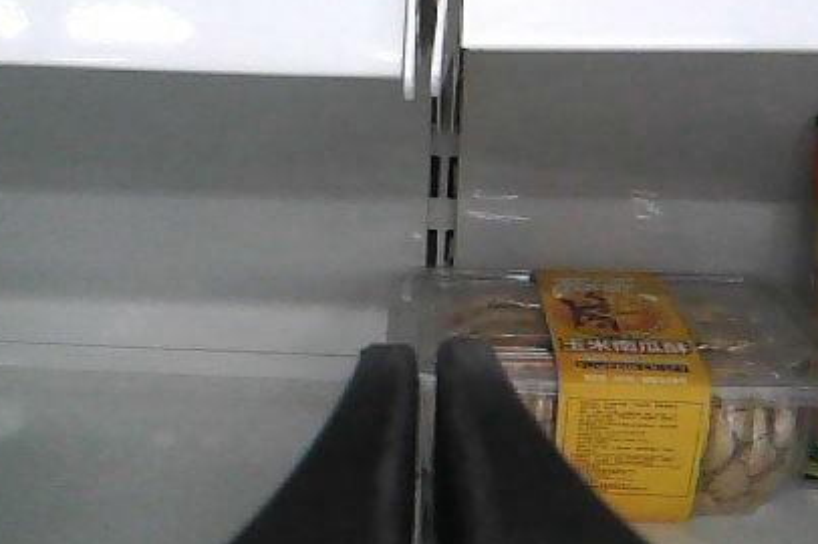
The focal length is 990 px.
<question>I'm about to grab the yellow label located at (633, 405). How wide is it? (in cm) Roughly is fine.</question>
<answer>7cm</answer>
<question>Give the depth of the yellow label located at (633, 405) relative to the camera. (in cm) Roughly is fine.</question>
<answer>48cm</answer>
